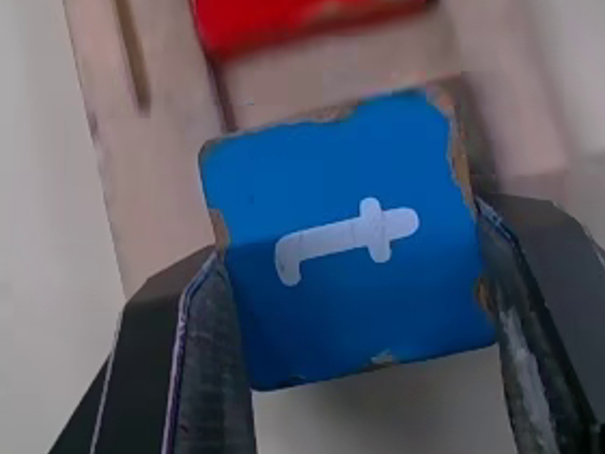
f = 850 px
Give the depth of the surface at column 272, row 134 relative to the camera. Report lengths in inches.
3.9 in
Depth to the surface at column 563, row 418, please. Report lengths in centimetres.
6.7 cm
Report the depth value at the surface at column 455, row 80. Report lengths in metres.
0.114 m
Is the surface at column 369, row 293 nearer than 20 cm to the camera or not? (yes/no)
Yes
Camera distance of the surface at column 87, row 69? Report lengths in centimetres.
11.9 cm
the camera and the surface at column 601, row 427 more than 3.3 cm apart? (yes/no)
Yes
